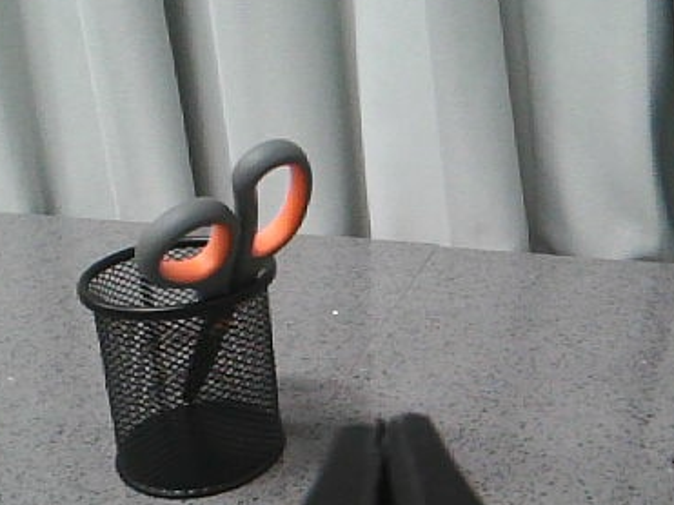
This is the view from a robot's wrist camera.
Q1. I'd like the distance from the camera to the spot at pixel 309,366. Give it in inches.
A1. 20.6 inches

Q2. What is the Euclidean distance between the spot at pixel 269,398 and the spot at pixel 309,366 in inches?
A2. 3.8 inches

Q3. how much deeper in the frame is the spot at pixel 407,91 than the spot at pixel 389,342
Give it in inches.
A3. 4.5 inches

